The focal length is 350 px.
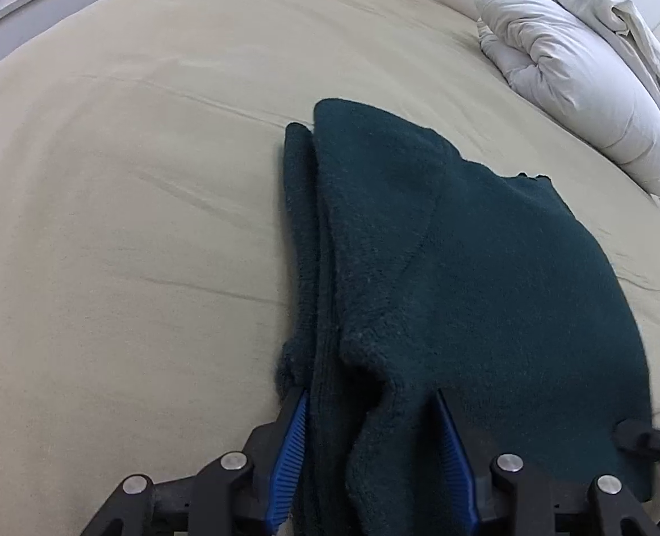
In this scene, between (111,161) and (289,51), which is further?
(289,51)

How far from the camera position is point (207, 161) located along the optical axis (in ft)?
0.59

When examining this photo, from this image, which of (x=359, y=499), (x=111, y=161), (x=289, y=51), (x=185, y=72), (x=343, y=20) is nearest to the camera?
(x=359, y=499)

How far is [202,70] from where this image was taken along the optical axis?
0.24 metres

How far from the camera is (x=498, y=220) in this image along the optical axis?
178mm

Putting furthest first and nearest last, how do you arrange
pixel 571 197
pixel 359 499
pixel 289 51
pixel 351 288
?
1. pixel 571 197
2. pixel 289 51
3. pixel 351 288
4. pixel 359 499

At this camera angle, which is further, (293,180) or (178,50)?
(178,50)

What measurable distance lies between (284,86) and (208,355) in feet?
0.74

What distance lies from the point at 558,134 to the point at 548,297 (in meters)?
0.53

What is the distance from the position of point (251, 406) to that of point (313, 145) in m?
0.13

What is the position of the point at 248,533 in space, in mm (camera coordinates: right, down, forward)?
(-20, 56, 59)

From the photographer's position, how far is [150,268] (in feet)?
0.43

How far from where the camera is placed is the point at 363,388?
11.8 centimetres

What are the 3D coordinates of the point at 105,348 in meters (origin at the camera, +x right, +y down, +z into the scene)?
(-0.084, 0.027, 0.108)

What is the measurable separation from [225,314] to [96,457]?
2.94 inches

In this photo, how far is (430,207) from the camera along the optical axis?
0.547 feet

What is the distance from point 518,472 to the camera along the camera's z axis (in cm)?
6.1

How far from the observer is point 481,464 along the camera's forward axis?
6.7cm

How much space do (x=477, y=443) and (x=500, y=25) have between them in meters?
0.99

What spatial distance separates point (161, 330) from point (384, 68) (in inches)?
15.29

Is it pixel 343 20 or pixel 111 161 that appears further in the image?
pixel 343 20

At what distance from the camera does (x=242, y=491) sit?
0.07 m

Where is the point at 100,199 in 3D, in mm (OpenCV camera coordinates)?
(-111, -36, 141)
